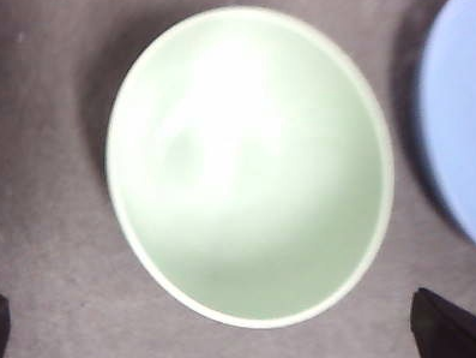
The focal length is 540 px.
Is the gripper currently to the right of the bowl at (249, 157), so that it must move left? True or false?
False.

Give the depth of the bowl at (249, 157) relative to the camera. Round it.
Close to 28 centimetres.

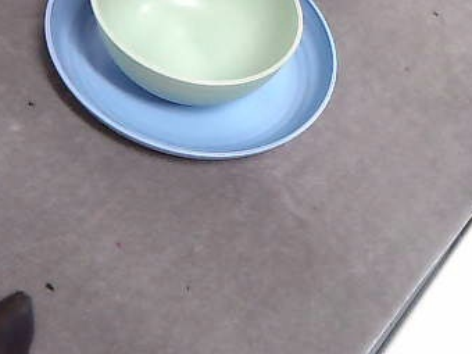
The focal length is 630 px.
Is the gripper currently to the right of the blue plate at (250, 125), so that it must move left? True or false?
True.

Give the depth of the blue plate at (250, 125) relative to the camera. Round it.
Close to 43 centimetres.

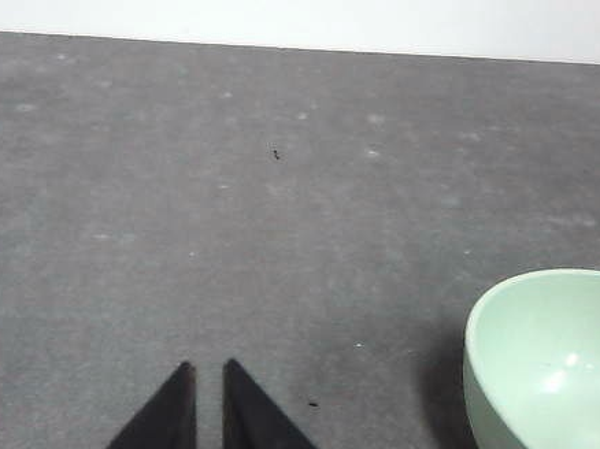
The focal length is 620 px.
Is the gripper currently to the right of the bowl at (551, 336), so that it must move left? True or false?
False.

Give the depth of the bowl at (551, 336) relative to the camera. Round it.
Close to 27 centimetres.

